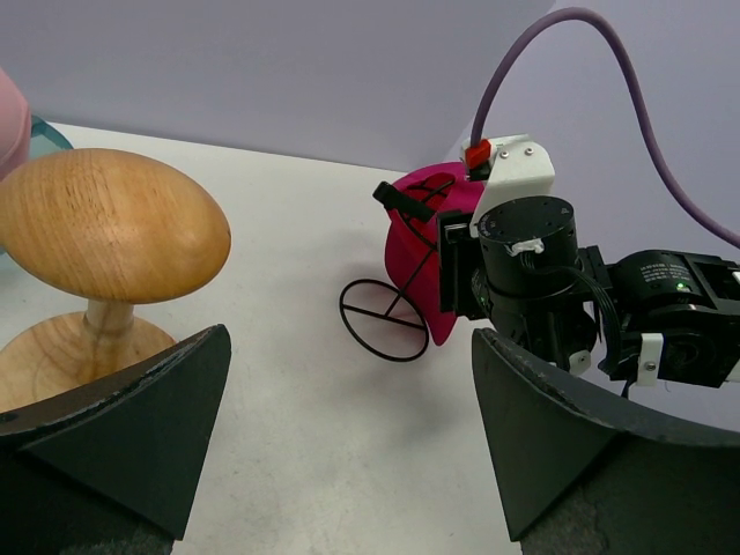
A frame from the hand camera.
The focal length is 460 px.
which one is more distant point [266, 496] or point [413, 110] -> point [413, 110]
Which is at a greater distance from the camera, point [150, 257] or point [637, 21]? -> point [637, 21]
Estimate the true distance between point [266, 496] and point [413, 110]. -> 28.6 in
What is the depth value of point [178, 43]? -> 23.1 in
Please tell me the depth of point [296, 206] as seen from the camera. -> 28.6 in
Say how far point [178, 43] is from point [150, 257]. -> 18.8 in
